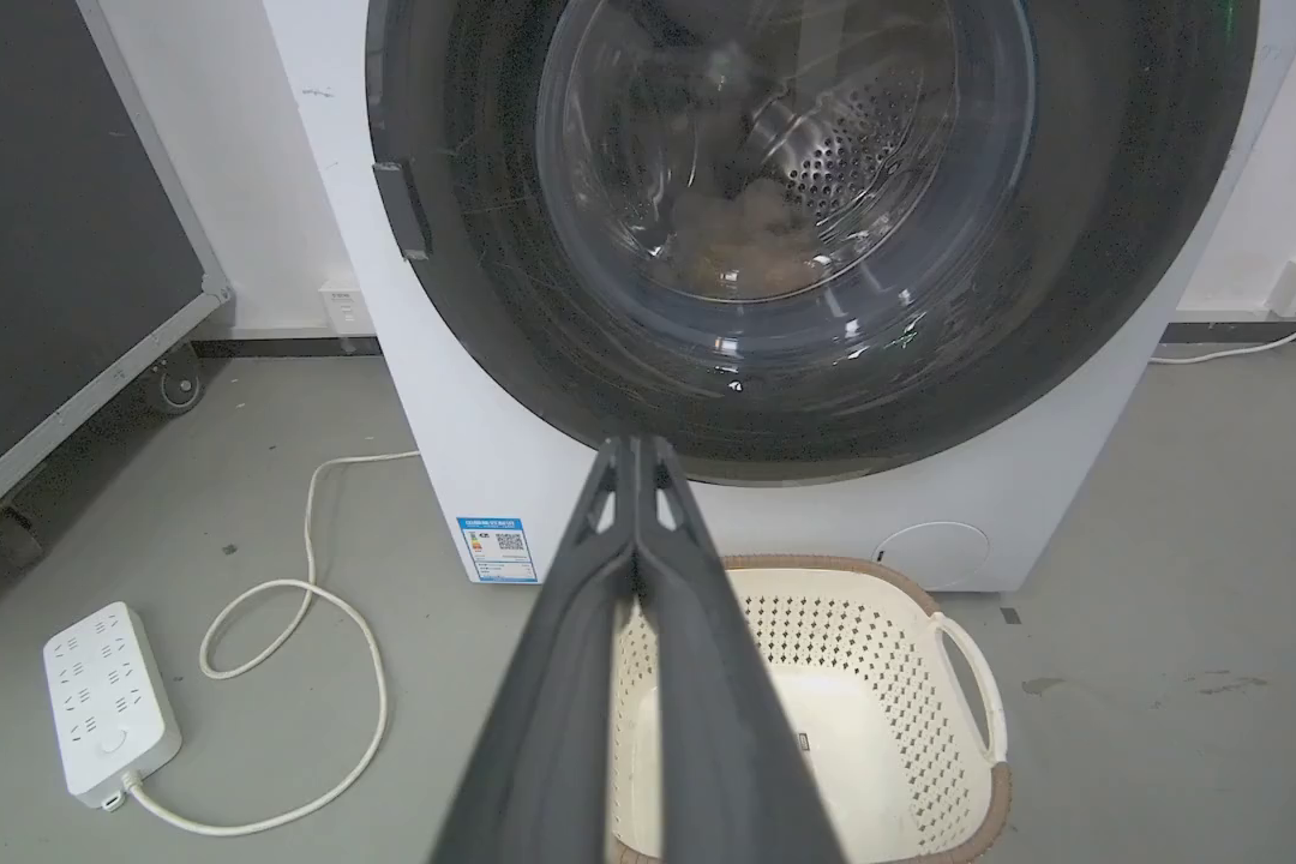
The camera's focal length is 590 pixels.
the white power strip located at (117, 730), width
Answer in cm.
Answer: I'd put it at 11.1 centimetres.
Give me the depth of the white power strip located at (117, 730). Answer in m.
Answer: Close to 0.569 metres.
